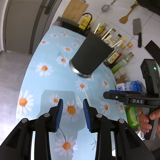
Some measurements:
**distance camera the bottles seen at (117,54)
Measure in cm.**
Around 44 cm.

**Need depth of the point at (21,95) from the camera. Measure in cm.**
Estimated at 15 cm.

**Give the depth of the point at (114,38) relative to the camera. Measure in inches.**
About 20 in.

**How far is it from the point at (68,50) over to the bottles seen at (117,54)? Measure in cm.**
Somewhere around 31 cm.

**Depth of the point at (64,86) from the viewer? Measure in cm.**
It's roughly 24 cm from the lens.

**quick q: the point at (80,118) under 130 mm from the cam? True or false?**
false

